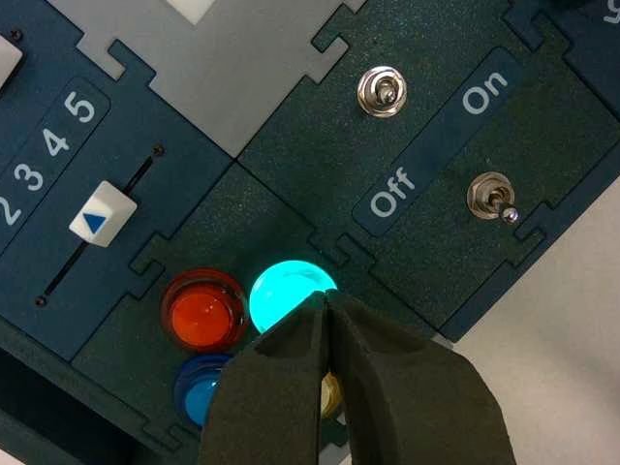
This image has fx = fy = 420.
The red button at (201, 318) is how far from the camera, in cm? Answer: It's 14.6 centimeters away.
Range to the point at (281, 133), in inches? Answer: Close to 5.7 inches.
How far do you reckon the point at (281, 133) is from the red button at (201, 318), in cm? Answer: 7.0 centimeters or so.
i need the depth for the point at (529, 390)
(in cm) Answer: Roughly 27.2 centimeters.
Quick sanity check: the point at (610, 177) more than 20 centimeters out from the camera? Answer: No
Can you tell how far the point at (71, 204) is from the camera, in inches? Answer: Close to 5.6 inches.
